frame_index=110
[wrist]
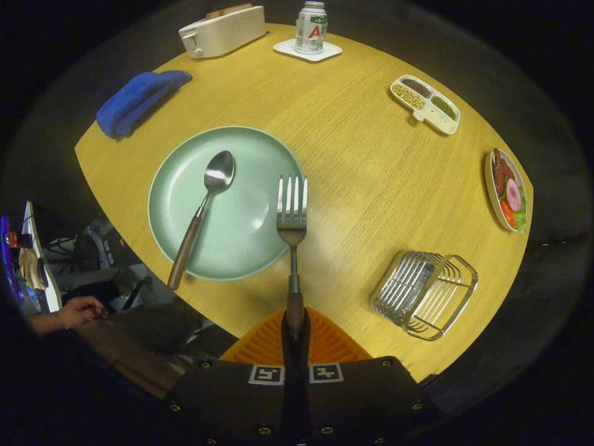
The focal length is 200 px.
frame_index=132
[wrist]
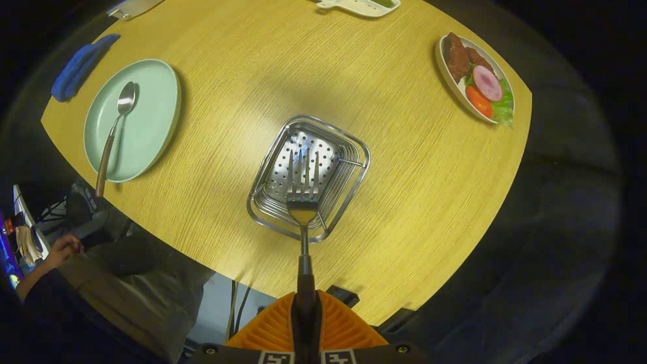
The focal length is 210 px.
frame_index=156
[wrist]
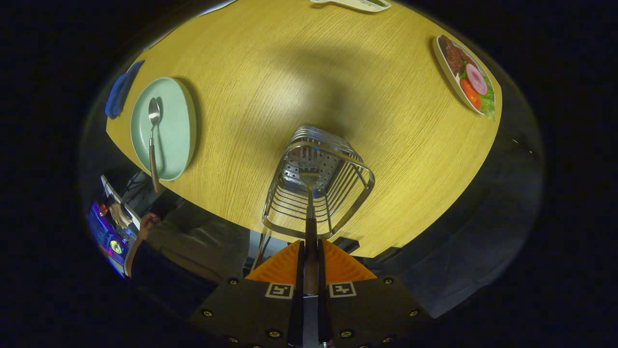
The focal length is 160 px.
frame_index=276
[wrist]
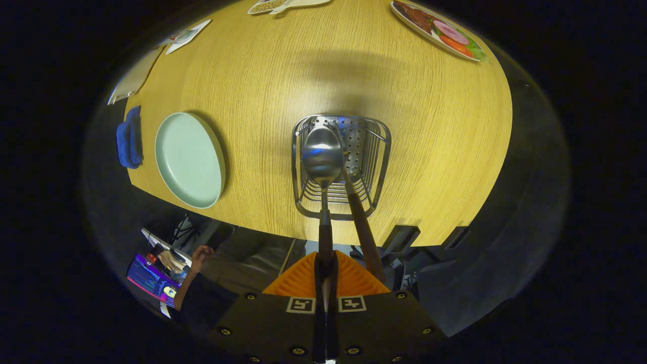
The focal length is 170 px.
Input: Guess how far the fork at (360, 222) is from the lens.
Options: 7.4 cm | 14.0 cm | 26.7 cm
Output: 14.0 cm
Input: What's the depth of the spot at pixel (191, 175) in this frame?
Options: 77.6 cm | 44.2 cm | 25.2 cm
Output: 25.2 cm
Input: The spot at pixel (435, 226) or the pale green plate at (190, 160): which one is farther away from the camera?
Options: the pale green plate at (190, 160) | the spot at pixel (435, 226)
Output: the spot at pixel (435, 226)
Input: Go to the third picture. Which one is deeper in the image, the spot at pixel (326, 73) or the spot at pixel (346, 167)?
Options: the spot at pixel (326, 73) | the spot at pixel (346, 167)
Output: the spot at pixel (346, 167)
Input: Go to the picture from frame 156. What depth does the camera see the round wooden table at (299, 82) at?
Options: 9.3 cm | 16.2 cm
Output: 16.2 cm
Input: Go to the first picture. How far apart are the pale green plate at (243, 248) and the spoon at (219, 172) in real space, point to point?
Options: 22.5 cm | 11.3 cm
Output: 11.3 cm
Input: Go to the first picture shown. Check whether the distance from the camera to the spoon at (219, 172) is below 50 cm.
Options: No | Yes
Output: Yes
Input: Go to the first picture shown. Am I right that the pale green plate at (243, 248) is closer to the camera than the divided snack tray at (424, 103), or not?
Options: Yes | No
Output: Yes
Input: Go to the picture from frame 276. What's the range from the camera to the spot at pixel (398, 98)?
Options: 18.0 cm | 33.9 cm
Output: 18.0 cm
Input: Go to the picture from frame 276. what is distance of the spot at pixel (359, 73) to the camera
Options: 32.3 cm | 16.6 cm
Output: 16.6 cm
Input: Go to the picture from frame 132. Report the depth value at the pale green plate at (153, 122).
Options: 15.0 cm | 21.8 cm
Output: 21.8 cm
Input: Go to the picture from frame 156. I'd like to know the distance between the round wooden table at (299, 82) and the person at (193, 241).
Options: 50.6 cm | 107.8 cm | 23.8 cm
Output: 50.6 cm
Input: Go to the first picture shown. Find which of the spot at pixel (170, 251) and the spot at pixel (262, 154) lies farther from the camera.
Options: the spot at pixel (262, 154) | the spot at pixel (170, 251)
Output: the spot at pixel (262, 154)
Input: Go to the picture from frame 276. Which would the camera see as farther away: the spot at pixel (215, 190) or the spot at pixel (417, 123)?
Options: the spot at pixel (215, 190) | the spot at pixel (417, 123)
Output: the spot at pixel (215, 190)
